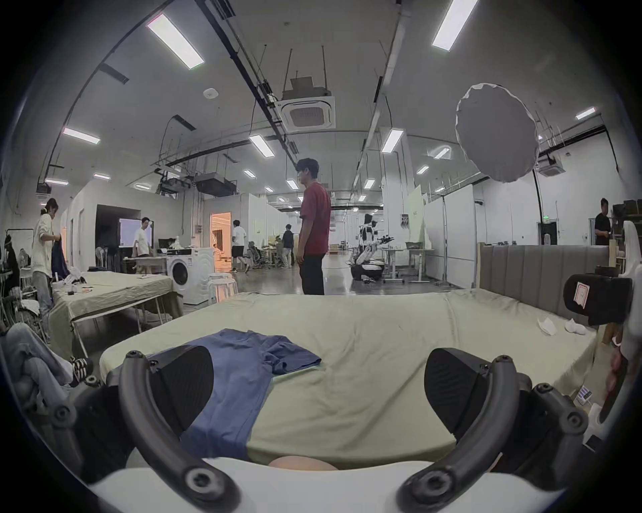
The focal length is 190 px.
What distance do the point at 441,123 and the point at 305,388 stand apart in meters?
8.099

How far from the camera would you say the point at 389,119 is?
17.064 ft

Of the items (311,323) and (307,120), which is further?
(307,120)

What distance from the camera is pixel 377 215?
8207 mm

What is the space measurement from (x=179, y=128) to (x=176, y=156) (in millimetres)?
1434

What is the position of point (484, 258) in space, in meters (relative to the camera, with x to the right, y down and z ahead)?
(1.282, 0.011, 1.134)

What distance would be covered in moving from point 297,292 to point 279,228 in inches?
208.16

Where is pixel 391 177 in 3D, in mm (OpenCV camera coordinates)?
(2516, -2859, 6148)

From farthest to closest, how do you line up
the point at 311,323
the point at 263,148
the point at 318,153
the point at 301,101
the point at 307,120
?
the point at 318,153 > the point at 263,148 > the point at 307,120 > the point at 301,101 > the point at 311,323

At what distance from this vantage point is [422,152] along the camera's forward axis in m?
6.821

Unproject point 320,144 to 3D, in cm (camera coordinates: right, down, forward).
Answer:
(-0.5, -474.1, 704.2)

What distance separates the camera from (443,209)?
327.9cm

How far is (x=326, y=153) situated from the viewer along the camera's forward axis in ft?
25.622

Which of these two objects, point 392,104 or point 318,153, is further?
point 318,153

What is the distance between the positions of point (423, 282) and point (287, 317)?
3.745 meters

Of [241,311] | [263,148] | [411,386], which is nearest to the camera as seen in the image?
[411,386]

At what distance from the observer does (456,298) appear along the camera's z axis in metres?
1.026

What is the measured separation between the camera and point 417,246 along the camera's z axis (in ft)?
12.396

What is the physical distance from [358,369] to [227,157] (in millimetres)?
9765

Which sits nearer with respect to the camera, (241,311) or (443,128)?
(241,311)

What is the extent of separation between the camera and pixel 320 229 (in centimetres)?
170.1

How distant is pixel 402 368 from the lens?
0.440m

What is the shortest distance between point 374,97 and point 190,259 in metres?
6.194
